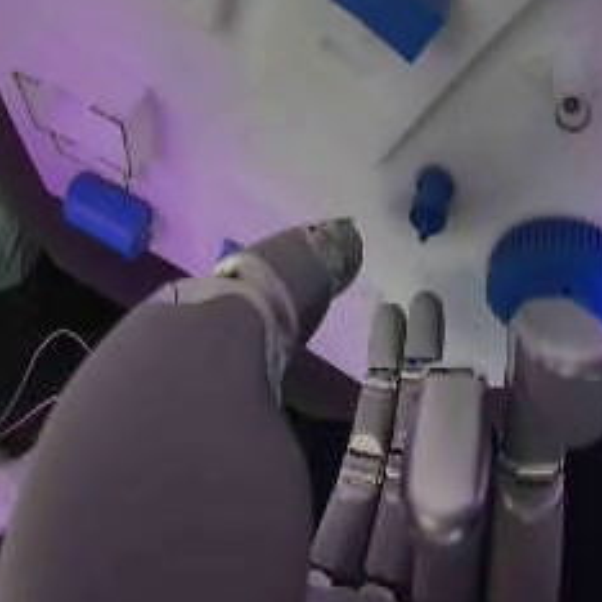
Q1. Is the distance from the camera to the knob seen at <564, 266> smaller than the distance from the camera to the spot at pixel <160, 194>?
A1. yes

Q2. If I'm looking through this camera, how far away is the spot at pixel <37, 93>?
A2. 13.5 cm

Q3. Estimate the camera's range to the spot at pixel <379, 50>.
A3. 8.9 cm

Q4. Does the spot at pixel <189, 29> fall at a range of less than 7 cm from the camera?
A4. no

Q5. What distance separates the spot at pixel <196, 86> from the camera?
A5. 12.9 cm

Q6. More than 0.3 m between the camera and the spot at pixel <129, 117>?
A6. no

